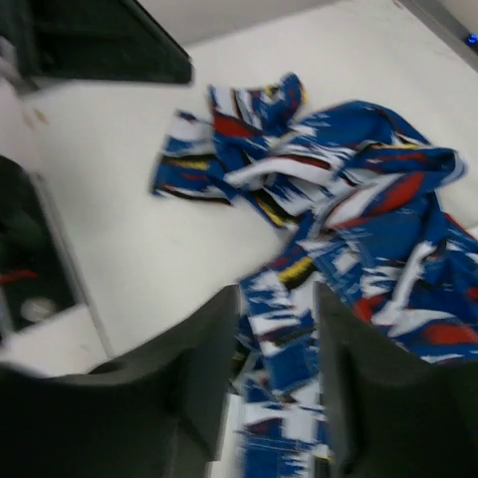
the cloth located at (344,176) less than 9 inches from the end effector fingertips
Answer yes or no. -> No.
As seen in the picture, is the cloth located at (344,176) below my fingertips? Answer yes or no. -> No.
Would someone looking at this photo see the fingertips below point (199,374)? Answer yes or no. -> No.
